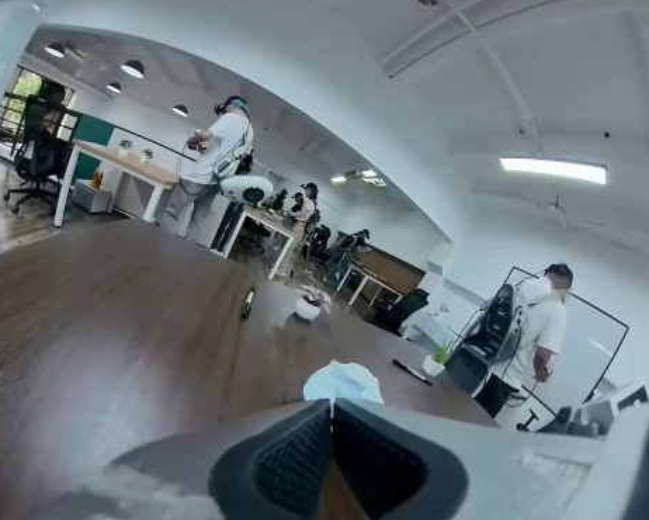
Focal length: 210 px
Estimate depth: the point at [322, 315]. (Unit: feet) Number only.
1.9
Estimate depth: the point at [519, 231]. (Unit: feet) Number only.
8.5
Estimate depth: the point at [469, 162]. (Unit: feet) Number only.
9.6
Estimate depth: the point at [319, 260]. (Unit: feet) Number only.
17.8
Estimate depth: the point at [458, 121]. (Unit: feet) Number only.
8.3
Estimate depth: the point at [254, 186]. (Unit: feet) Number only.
5.4
